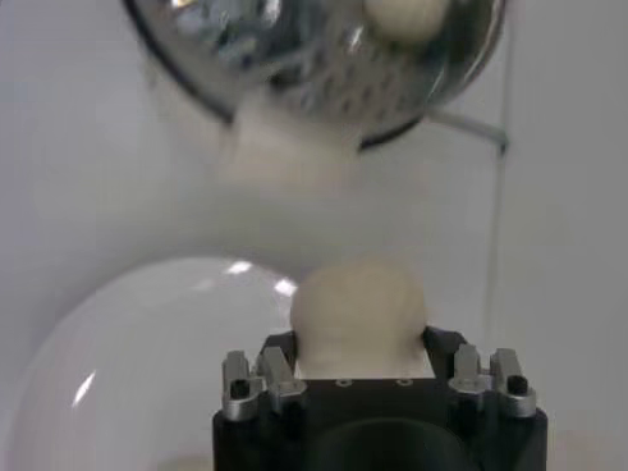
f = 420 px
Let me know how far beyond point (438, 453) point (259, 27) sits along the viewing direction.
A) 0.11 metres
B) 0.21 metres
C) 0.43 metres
B
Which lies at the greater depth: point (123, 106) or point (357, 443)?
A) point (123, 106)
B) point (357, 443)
A
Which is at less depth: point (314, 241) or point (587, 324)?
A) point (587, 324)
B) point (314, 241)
B
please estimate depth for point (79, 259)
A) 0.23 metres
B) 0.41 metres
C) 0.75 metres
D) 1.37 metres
B
